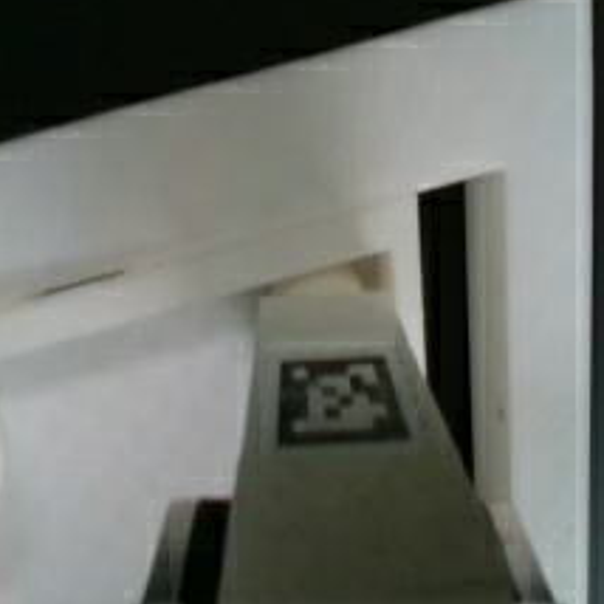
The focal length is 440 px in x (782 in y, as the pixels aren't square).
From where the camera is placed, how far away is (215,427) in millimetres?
140

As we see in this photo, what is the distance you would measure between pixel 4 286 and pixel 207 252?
48 mm

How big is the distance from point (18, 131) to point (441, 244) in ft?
0.401

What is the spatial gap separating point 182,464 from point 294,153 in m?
0.073

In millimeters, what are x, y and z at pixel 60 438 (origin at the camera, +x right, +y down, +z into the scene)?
(-75, 24, 141)

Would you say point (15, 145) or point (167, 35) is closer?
point (15, 145)

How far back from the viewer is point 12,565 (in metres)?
0.149

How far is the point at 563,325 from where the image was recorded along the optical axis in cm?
10.6

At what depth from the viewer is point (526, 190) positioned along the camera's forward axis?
0.330ft

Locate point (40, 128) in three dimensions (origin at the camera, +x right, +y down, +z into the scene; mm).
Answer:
(-74, -28, 127)

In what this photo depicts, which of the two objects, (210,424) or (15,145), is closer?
(15,145)

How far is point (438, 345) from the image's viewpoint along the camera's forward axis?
0.135 m

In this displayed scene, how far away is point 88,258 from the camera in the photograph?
4.15 inches

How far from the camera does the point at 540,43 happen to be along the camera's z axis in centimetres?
9.6

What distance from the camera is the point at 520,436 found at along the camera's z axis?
11.2cm

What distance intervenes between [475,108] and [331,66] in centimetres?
3.2

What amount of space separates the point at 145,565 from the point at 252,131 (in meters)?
0.094

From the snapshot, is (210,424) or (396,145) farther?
(210,424)

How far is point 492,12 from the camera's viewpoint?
9.5 cm

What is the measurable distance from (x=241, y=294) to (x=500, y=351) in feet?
0.235

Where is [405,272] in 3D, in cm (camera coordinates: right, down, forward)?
(2.5, -0.4, 10.7)
